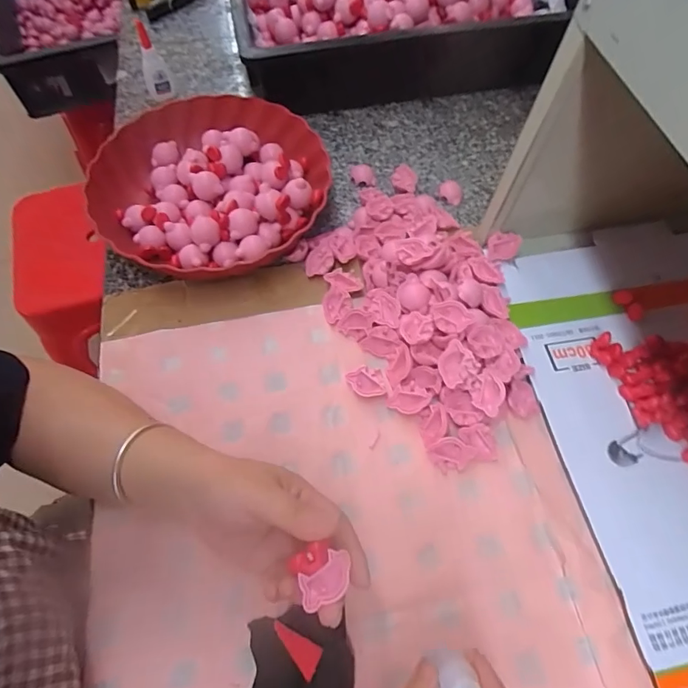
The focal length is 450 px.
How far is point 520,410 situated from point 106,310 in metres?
0.386

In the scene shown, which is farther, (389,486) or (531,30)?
(531,30)

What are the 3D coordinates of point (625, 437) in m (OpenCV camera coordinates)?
(0.232, 0.077, 0.371)

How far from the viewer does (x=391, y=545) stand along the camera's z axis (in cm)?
34.4

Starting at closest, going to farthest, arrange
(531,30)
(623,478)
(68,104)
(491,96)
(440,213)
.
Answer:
(623,478)
(440,213)
(531,30)
(491,96)
(68,104)

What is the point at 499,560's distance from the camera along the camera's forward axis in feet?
1.117

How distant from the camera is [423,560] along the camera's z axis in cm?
33.9

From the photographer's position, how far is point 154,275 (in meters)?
0.452

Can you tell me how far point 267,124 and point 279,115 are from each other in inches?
0.73

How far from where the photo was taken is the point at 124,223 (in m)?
0.448

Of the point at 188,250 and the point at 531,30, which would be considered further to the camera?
the point at 531,30

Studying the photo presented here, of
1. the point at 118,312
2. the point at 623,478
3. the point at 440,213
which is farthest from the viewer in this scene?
the point at 440,213

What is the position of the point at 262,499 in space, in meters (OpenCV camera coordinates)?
(-0.049, 0.094, 0.272)

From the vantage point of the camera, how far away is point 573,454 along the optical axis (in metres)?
0.366

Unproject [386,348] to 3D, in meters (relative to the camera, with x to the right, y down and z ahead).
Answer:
(0.038, 0.004, 0.409)

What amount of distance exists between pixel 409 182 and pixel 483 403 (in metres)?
0.268

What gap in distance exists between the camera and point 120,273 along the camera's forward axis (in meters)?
0.452

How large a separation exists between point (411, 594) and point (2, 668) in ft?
0.808

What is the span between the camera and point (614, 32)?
0.254 metres

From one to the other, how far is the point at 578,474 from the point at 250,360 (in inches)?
11.46

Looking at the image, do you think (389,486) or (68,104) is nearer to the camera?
(389,486)

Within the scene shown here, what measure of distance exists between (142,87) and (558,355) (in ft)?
1.893

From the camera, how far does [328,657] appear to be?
0.306 metres
